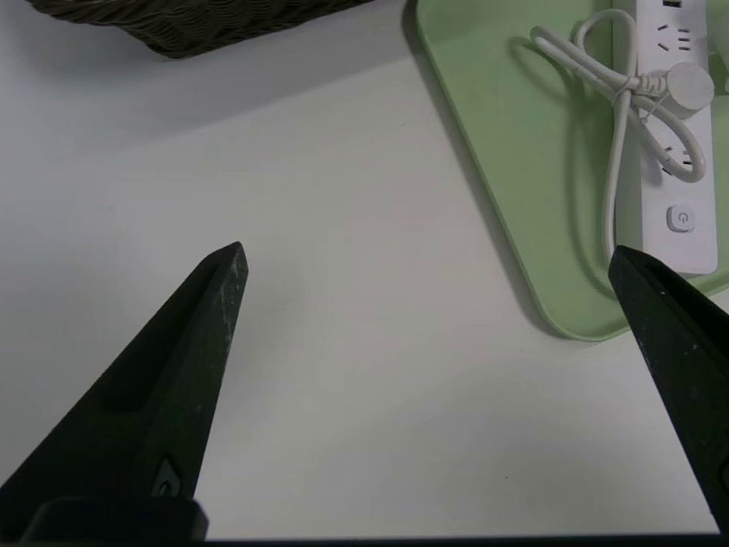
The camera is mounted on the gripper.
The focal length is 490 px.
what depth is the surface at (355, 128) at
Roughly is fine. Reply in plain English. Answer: I'd estimate 13 inches.
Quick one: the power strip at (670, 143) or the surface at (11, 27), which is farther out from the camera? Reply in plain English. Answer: The surface at (11, 27) is deeper.
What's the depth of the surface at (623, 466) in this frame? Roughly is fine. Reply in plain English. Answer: About 11 inches from the camera.
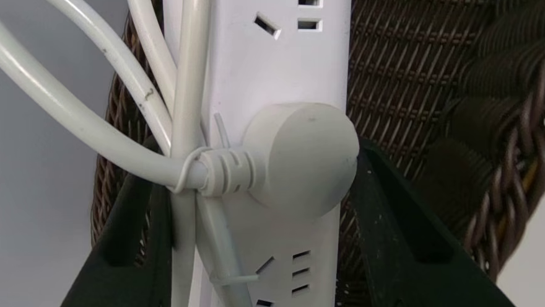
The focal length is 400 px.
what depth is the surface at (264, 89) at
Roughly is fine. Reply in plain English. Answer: I'd estimate 5 inches.
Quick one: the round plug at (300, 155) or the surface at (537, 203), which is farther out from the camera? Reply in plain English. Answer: The surface at (537, 203) is deeper.
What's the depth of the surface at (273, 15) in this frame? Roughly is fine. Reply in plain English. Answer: About 5 inches from the camera.
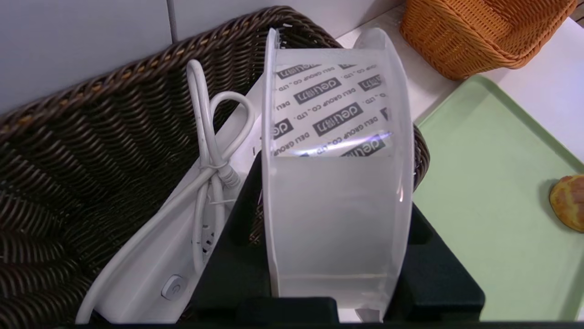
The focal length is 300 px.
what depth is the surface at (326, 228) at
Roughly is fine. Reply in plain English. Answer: I'd estimate 3 inches.
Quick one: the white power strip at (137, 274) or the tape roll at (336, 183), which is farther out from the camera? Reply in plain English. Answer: The white power strip is deeper.
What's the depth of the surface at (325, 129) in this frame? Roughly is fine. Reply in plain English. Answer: About 3 inches from the camera.
